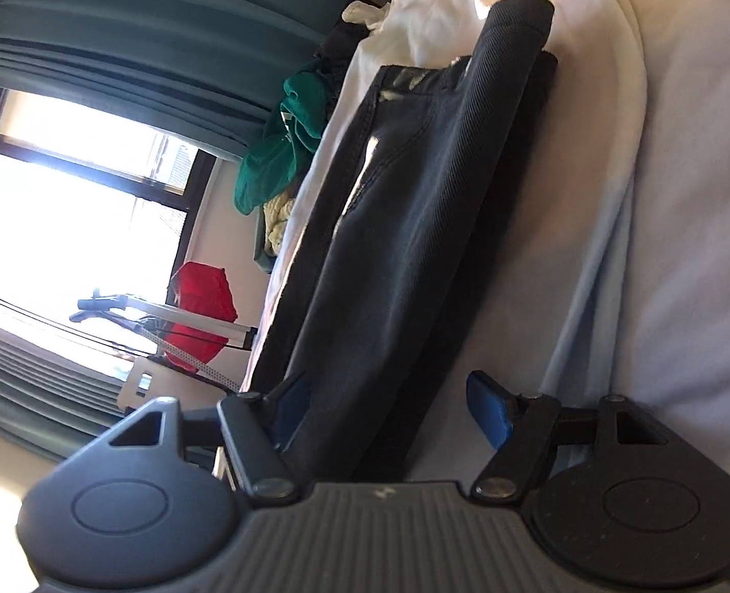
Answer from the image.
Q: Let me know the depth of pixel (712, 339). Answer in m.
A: Roughly 0.070 meters
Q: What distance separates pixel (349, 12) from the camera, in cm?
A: Roughly 98.6 centimeters
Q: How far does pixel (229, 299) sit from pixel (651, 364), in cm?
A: Roughly 134.2 centimeters
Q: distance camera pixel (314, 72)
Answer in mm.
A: Roughly 1034 millimeters
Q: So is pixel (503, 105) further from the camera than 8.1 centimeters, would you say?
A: Yep
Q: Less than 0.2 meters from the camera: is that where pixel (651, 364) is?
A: Yep
